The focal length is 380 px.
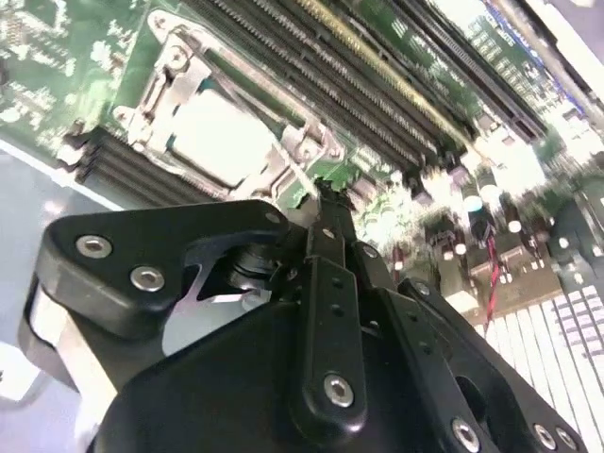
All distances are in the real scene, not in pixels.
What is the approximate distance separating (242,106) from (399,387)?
0.439 feet

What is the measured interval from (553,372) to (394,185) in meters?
0.109

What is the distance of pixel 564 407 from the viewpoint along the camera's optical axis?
15.0cm

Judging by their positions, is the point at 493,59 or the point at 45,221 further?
the point at 45,221

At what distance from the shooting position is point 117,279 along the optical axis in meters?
0.067

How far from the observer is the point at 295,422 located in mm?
60

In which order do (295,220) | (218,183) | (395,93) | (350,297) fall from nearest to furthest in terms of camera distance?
1. (350,297)
2. (295,220)
3. (395,93)
4. (218,183)

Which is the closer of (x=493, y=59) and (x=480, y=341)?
(x=480, y=341)

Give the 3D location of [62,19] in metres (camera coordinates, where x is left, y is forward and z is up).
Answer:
(0.102, 0.160, 0.089)

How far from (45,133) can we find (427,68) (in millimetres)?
203

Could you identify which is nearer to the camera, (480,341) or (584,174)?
(480,341)

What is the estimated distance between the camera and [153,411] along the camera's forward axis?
53 millimetres

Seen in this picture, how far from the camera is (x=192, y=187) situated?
21.4 cm

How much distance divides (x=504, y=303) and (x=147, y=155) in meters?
0.206

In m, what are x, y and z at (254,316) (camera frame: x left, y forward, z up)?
(0.010, 0.079, -0.019)

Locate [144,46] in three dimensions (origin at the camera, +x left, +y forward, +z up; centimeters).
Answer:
(6.8, 16.1, 7.8)

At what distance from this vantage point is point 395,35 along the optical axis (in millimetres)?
141

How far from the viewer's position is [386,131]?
6.61 inches

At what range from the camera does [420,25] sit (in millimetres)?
129

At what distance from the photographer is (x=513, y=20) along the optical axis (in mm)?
72

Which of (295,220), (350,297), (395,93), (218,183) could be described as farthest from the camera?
(218,183)

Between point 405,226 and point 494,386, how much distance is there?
12.8 centimetres

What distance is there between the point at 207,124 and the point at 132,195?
8.5 cm
